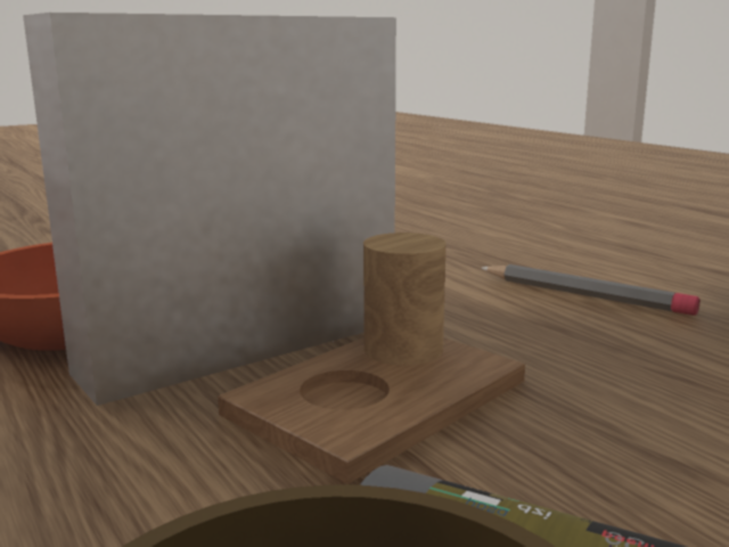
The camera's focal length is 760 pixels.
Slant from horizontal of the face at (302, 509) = 89 degrees
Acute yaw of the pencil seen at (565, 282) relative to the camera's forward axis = 55 degrees
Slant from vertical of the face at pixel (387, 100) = 0 degrees
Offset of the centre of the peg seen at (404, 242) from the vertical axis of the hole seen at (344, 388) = 4.9 centimetres
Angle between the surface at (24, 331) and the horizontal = 65 degrees
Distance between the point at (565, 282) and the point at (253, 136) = 21.4 centimetres
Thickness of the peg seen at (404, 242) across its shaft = 3.6 centimetres
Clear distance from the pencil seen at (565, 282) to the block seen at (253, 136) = 9.7 centimetres
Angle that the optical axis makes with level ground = 17 degrees
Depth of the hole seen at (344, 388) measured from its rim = 0.6 centimetres
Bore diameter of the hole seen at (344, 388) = 3.6 centimetres
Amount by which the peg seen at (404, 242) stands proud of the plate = 5.0 centimetres
